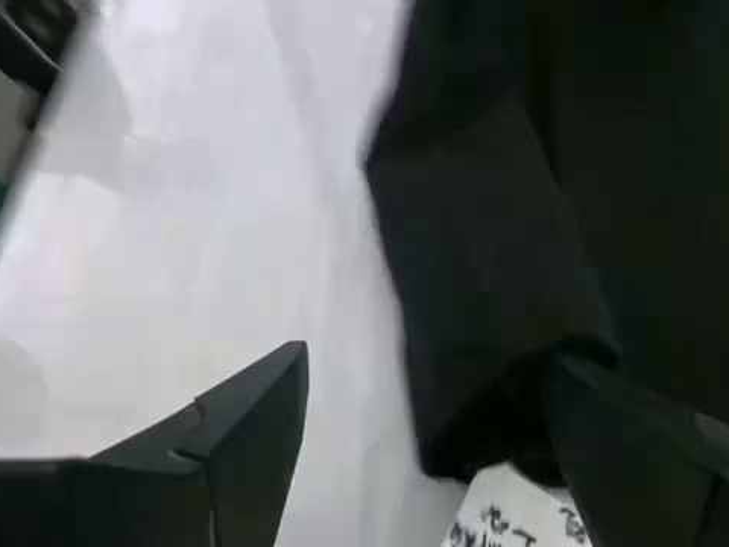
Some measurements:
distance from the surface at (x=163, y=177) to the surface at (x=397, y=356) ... 136 mm
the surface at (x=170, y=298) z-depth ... 196 mm
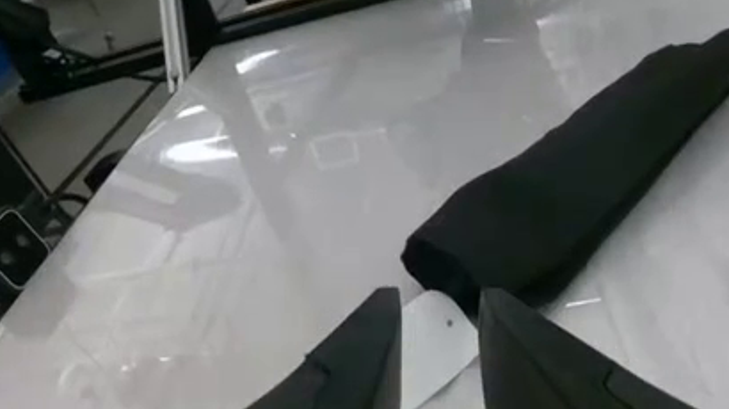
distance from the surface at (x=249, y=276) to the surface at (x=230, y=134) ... 207 mm
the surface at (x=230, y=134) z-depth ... 502 mm
